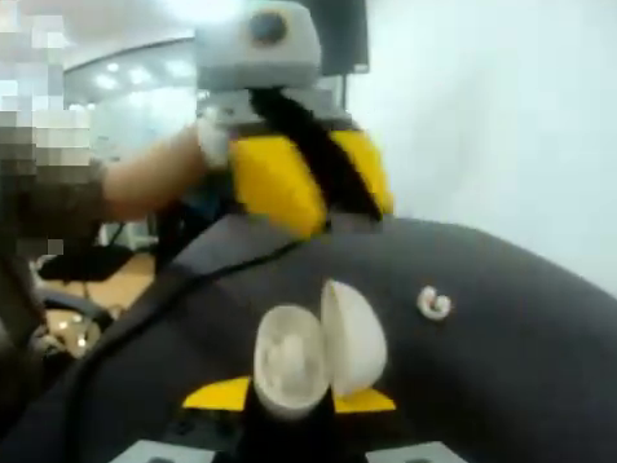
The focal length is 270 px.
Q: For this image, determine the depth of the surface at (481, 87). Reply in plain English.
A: Somewhere near 63.5 cm.
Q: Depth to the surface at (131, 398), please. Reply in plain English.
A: 9.1 cm, roughly.
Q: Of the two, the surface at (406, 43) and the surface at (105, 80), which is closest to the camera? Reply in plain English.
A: That would be the surface at (406, 43).
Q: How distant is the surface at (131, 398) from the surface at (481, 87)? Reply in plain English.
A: roughly 98.0 cm
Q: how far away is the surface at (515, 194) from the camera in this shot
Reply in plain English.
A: 56.0 cm from the camera.
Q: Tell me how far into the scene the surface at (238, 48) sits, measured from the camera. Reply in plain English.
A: I'd say 13.5 cm.
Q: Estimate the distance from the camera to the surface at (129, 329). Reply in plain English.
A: It's roughly 14.8 cm from the lens.
